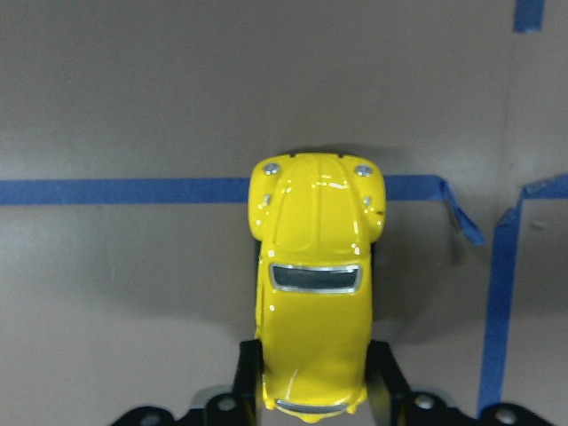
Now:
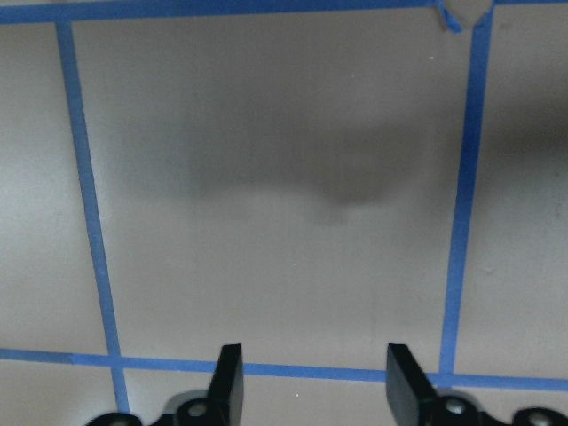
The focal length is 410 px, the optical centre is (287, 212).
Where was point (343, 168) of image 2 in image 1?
hidden
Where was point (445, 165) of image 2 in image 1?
[458, 393]
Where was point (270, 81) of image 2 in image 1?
[216, 289]
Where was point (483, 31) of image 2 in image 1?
[506, 231]
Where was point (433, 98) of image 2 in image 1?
[441, 313]
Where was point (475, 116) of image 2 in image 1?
[496, 334]
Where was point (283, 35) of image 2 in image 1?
[234, 233]
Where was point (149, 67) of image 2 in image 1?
[40, 270]
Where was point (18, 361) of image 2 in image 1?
out of view
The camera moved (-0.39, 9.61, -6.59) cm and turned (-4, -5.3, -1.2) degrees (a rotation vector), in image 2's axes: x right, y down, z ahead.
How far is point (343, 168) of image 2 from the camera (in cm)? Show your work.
Match in image 1: hidden, so can't triangulate
Depth by eye ~ 24.9 cm
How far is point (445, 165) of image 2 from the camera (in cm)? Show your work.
Match in image 1: (458, 393)
Lens distortion: small
With the camera's turn undone = (458, 393) rotated by (4, 5.3, 1.2) degrees = (495, 371)
Disparity in y = 371 - 165 = 206 px
Pixels from centre = 371 - 212 = 159 px
Depth = (focal length * move down - pixels from centre * move ahead) / disparity = (410 * 9.61 - 159 * (-6.59)) / 206 = (3940.1 - (-1047.81)) / 206 = 4987.91 / 206 = 24.2 cm
